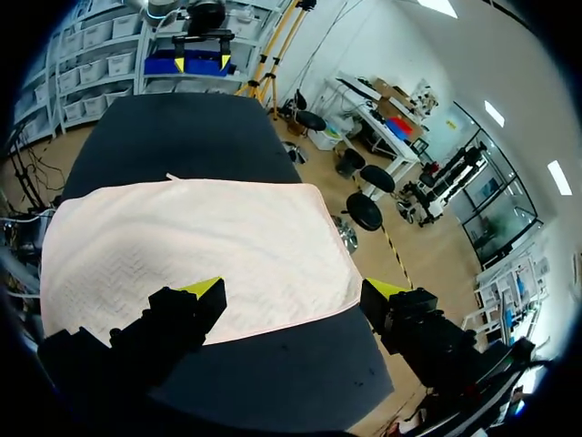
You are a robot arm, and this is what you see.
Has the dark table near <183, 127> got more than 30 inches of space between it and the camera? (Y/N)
N
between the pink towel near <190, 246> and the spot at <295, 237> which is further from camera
The spot at <295, 237>
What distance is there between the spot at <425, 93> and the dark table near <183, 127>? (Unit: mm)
~4092 millimeters
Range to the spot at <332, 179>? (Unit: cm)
~187.4 centimeters
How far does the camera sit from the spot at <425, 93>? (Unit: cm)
~249.8 centimeters
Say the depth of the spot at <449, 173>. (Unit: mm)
~1885 millimeters
